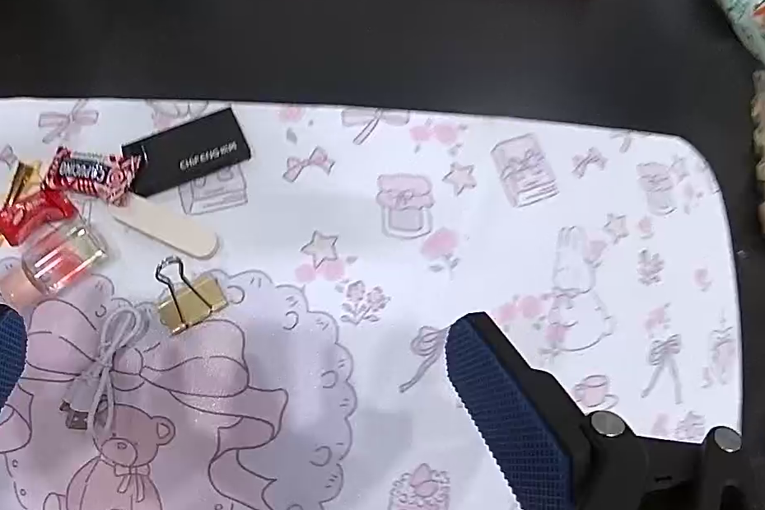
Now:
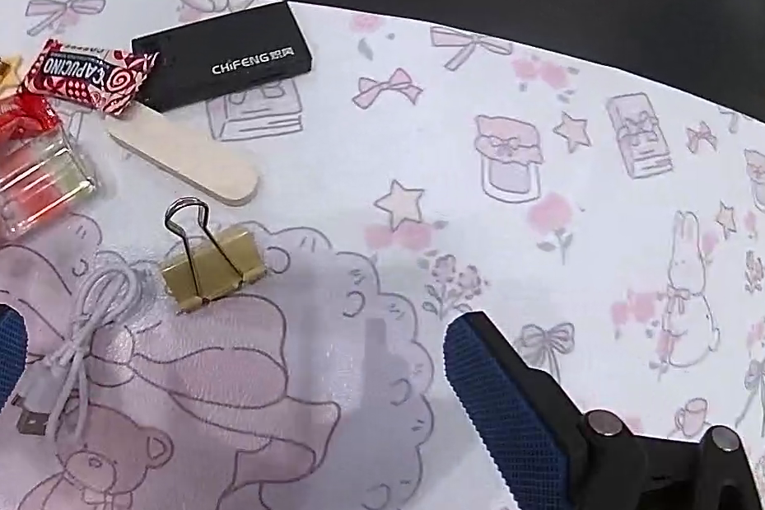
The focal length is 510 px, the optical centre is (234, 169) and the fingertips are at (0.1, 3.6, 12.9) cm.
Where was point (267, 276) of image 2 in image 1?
[229, 306]
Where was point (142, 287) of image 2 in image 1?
[144, 320]
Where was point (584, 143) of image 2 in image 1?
[470, 185]
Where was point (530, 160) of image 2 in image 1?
[423, 204]
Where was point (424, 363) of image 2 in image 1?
[346, 359]
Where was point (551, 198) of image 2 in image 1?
[440, 231]
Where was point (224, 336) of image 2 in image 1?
[203, 349]
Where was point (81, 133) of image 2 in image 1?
[92, 217]
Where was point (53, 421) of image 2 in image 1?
[91, 418]
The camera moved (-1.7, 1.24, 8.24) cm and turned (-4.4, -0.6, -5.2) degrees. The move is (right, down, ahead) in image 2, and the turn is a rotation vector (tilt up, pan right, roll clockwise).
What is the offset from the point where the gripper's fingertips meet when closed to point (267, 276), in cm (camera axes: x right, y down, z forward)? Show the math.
Same point in image 1: (229, 306)
Lens distortion: small
Corrected for the turn = (229, 306) rotated by (4.4, 0.6, 5.2) degrees = (224, 264)
Parallax in x = 224 - 267 = -43 px
Pixels from centre = 224 - 234 = -10 px
Depth = (focal length · move right - pixels from centre · move ahead) / parallax = (510 · (-1.7) - (-10) · 8.24) / (-43) = (-867 - (-82.4)) / (-43) = -784.6 / (-43) = 18.2 cm
Right of the camera = (x - centre x) · depth / focal length = (267 - 234) · 18.2 / 510 = 1.2 cm
Down from the camera = (y - centre y) · depth / focal length = (276 - 169) · 18.2 / 510 = 3.8 cm
From the fingertips = (right, down, depth) - fingertips = (1.2, 3.8, 18.2) - (0.1, 3.6, 12.9) = (1.1, 0.2, 5.3) cm
Between the fingers? no
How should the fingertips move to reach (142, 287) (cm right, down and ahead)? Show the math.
Same point in image 1: (144, 320)
Lens distortion: too large to triangulate
Depth by eye ≈ 17.7 cm
Right of the camera = (x - centre x) · depth / focal length = (142 - 234) · 17.7 / 510 = -3.2 cm
Down from the camera = (y - centre y) · depth / focal length = (287 - 169) · 17.7 / 510 = 4.1 cm
From the fingertips = (right, down, depth) - fingertips = (-3.2, 4.1, 17.7) - (0.1, 3.6, 12.9) = (-3.3, 0.5, 4.8) cm
Between the fingers? no
